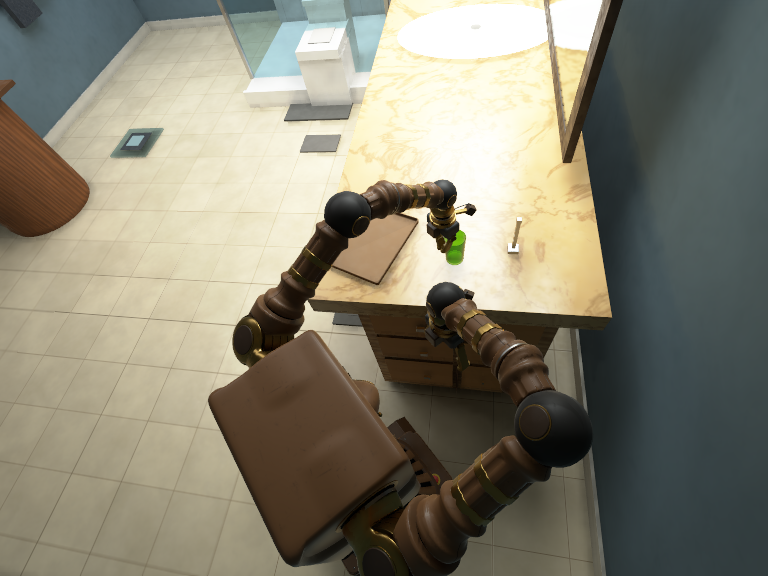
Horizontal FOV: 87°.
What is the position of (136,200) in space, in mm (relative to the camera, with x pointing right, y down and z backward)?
(-1950, -689, -3165)

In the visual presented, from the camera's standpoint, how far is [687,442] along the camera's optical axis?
3.317 ft

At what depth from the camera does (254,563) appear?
1.747 m

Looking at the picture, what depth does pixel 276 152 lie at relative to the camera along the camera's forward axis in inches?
127.61

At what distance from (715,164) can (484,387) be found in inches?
49.69

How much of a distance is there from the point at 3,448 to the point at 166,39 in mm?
4477

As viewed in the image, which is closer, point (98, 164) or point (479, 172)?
point (479, 172)

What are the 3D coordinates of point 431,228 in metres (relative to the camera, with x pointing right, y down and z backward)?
(0.125, -0.156, -1.054)

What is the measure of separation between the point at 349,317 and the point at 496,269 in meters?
1.185

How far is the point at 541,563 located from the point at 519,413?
1.512 m

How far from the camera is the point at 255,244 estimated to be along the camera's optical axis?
2.741 m

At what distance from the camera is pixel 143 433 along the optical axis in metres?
2.133

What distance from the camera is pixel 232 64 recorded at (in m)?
4.103

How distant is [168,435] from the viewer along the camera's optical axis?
2108mm

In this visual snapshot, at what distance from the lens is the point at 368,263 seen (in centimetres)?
136.8

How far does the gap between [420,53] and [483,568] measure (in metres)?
2.353

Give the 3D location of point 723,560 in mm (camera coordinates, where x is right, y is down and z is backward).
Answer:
(723, 580, -856)

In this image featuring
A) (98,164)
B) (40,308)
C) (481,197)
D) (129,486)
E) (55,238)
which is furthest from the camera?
(98,164)

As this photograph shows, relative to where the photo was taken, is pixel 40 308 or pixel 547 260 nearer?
pixel 547 260

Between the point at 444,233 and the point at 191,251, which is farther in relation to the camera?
the point at 191,251

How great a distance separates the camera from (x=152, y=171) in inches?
131.32

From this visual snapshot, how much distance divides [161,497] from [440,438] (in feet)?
4.529

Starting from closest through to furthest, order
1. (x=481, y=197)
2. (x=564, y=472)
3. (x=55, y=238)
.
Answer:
1. (x=481, y=197)
2. (x=564, y=472)
3. (x=55, y=238)
